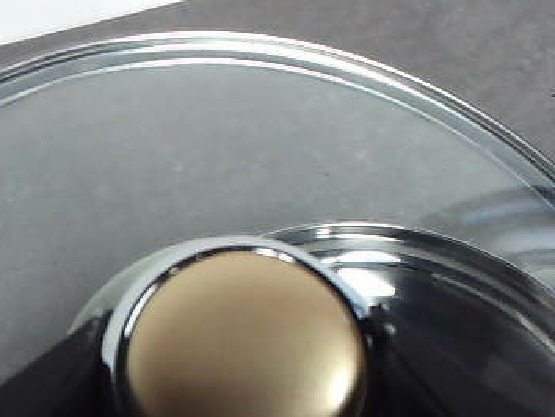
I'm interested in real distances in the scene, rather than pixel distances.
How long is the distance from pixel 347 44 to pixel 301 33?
0.049 m

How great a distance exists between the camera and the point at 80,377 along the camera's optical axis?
0.102 m

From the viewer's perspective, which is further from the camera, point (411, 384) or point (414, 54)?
point (414, 54)

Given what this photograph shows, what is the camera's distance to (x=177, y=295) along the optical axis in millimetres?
106

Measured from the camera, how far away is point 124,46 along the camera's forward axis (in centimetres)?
18.8

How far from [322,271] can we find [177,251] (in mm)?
23

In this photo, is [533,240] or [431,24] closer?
[533,240]

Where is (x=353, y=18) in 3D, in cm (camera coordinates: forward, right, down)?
(73.9, 7.9, -19.8)

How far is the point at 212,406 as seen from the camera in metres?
0.100

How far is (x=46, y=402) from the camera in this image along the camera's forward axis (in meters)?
0.093

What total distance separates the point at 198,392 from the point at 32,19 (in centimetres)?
67.0

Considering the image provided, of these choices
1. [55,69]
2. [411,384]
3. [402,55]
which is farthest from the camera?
[402,55]

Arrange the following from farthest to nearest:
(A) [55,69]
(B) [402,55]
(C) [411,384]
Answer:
1. (B) [402,55]
2. (A) [55,69]
3. (C) [411,384]

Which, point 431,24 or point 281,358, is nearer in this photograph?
point 281,358

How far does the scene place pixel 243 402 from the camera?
0.330 ft

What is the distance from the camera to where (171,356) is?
0.102 metres

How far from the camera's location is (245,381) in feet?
0.333

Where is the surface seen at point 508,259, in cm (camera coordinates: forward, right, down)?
(18.4, 5.8, 1.3)

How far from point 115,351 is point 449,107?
12.6 cm

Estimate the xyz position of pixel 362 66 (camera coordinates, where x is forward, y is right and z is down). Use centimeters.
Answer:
(20.1, 2.4, -4.0)

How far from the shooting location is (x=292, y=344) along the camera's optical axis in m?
0.105

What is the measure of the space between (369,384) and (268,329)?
2.0 centimetres
